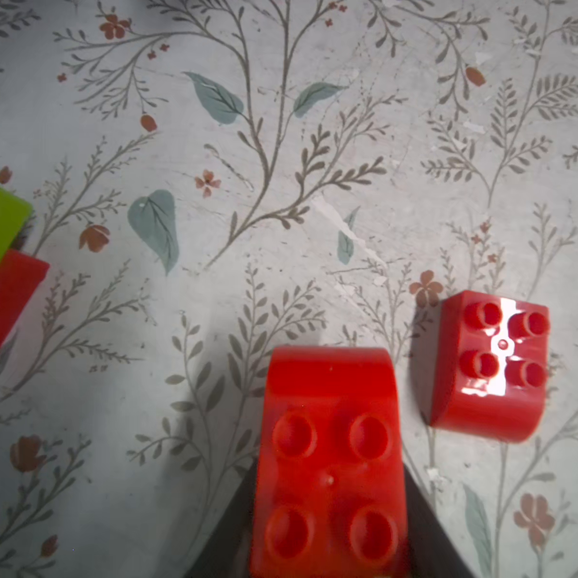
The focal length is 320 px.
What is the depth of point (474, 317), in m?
0.112
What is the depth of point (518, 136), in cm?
15.1
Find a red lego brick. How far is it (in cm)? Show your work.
Location: (330, 492)
Opposite edges: (258, 462), (401, 462)
Span in pixels = 401 - 258 = 143 px
Actual span: about 3.1 cm
Distance from the camera = focal length * actual span / span in pixels = 320 * 3.1 / 143 = 6.9 cm
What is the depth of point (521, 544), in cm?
11.9
